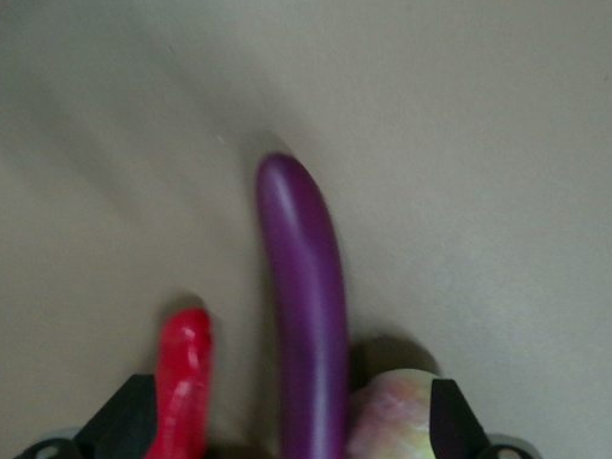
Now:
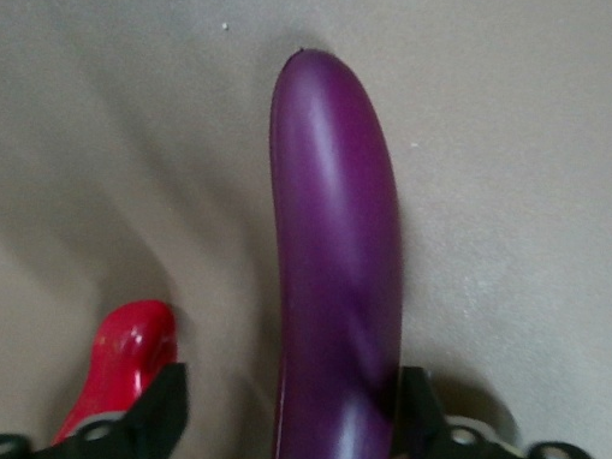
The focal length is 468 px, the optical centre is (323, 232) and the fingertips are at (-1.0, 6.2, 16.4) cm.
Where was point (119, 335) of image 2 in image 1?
[177, 331]
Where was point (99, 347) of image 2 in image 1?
[165, 340]
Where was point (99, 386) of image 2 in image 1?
[168, 364]
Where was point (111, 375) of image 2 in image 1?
[175, 357]
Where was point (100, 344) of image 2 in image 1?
[165, 338]
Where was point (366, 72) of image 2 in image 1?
[309, 158]
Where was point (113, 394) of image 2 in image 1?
[178, 367]
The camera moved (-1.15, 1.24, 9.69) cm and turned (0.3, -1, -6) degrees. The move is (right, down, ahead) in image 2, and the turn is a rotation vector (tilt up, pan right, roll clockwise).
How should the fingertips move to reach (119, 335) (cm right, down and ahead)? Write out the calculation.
Same point in image 1: (177, 331)
Lens distortion: small
With the camera's turn undone = (177, 331) rotated by (-0.3, 1, 6) degrees = (176, 318)
Parallax in x = 176 - 119 = 57 px
Pixels from centre = 176 - 323 = -147 px
Depth = (focal length * move right - pixels from centre * move ahead) / parallax = (468 * (-1.15) - (-147) * 9.69) / 57 = (-538.2 - (-1424.43)) / 57 = 886.23 / 57 = 15.5 cm
Right of the camera = (x - centre x) * depth / focal length = (119 - 323) * 15.5 / 468 = -6.8 cm
Down from the camera = (y - centre y) * depth / focal length = (335 - 232) * 15.5 / 468 = 3.4 cm
Offset = (right, down, depth) - fingertips = (-6.8, 3.4, 15.5) - (-1.0, 6.2, 16.4) = (-5.8, -2.8, -0.9) cm
Is that point where the fingertips would close? no
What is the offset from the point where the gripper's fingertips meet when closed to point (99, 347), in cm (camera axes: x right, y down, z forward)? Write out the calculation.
Same point in image 1: (165, 340)
Lens distortion: small
With the camera's turn undone = (165, 340) rotated by (-0.3, 1, 6) degrees = (163, 325)
Parallax in x = 163 - 99 = 64 px
Pixels from centre = 163 - 323 = -160 px
Depth = (focal length * move right - pixels from centre * move ahead) / parallax = (468 * (-1.15) - (-160) * 9.69) / 64 = (-538.2 - (-1550.4)) / 64 = 1012.2 / 64 = 15.8 cm
Right of the camera = (x - centre x) * depth / focal length = (99 - 323) * 15.8 / 468 = -7.6 cm
Down from the camera = (y - centre y) * depth / focal length = (347 - 232) * 15.8 / 468 = 3.9 cm
Offset = (right, down, depth) - fingertips = (-7.6, 3.9, 15.8) - (-1.0, 6.2, 16.4) = (-6.6, -2.3, -0.6) cm
Is that point where the fingertips would close? no
